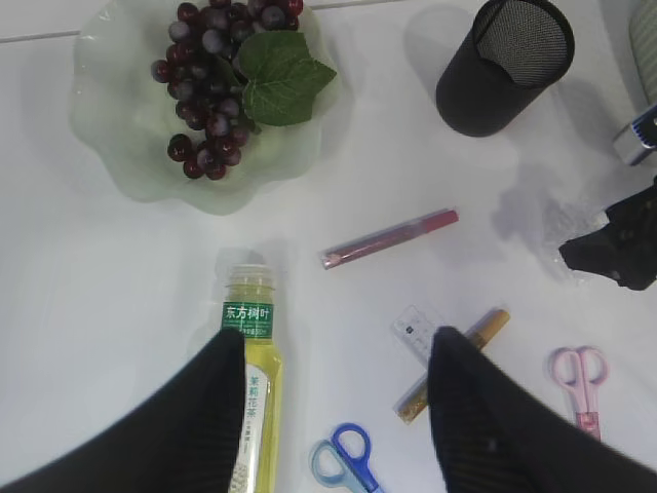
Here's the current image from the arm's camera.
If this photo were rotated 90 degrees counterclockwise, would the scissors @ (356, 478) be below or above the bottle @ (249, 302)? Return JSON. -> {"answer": "above"}
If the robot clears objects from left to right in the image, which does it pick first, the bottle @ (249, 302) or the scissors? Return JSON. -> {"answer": "the bottle"}
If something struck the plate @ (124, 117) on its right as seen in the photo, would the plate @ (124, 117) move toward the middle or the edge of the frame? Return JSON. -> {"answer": "the edge"}
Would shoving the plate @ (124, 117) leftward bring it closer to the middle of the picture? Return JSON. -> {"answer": "no"}
